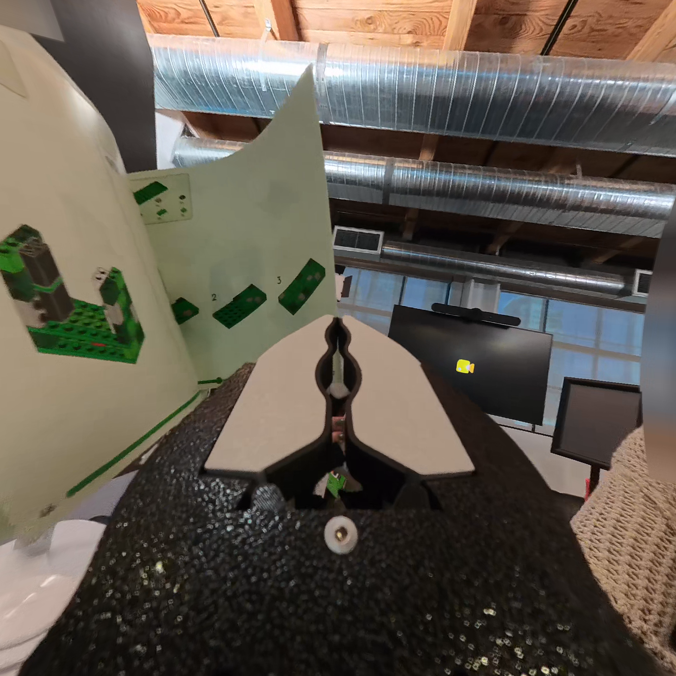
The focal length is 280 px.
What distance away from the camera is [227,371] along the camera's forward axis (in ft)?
0.634

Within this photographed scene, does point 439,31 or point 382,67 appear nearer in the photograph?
point 382,67

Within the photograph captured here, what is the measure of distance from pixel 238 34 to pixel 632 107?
111.63 inches

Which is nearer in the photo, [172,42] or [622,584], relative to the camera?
[622,584]

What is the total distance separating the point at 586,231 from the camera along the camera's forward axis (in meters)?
3.414

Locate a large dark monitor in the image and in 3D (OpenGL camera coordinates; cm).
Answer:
(471, 365), at (143.4, -30.0, -303.6)

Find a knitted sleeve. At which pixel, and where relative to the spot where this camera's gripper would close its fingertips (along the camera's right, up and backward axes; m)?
(629, 530), offset (0.302, -0.209, -0.150)

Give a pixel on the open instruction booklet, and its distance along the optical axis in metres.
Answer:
(73, 292), 0.112 metres

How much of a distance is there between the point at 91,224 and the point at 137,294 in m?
0.035

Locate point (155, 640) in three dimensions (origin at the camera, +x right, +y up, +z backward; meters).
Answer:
(-0.025, -0.041, -0.039)

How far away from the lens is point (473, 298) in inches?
162.57

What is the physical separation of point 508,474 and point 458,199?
298.3 cm

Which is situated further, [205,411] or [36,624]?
[36,624]

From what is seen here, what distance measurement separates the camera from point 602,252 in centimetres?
365.5

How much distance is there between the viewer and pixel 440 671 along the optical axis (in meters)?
0.037

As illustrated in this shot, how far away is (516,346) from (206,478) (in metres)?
3.548

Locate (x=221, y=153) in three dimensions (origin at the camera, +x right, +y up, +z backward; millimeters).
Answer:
(-1130, 1793, -2753)

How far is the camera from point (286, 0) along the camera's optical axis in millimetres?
1966

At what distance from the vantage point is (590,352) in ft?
13.732

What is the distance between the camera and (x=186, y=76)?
2.042m
